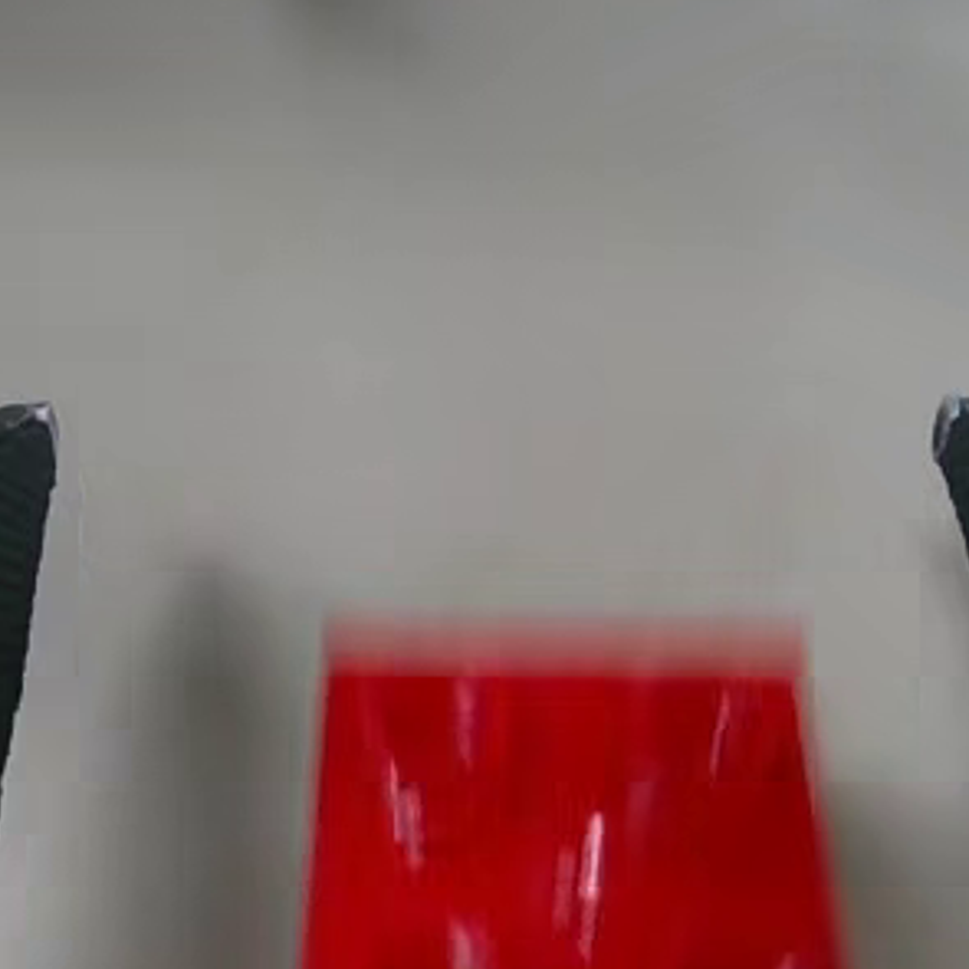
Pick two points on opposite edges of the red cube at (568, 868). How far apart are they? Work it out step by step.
Real size ≈ 3.3 cm
Endpoints: (310, 868), (826, 868)
Size in the image = 826 - 310 = 516 px
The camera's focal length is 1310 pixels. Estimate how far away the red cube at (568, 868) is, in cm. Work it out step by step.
Distance = focal length · real size / size in the image = 1310 · 3.3 / 516 = 8.4 cm
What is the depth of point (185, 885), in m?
0.106
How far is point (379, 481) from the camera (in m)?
0.132
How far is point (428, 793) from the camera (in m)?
0.088
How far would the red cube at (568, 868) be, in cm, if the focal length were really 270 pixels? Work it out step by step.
Distance = focal length · real size / size in the image = 270 · 3.3 / 516 = 1.7 cm
